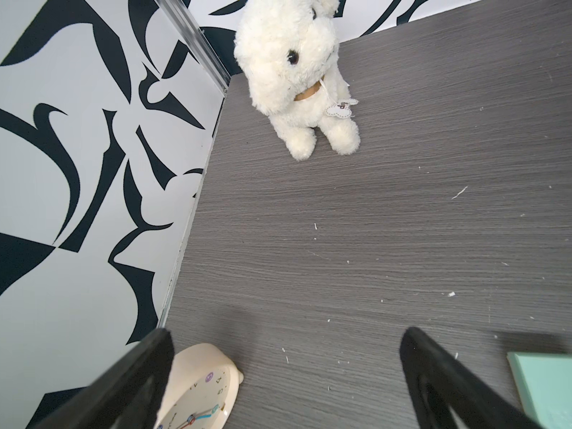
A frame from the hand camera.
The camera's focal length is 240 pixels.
Does the hand show up to the left of the cream round clock in the frame? Answer yes or no. no
Would a straight-line move of 40cm from the gripper's fingertips be enough to reach the white plush dog? Answer yes or no. yes
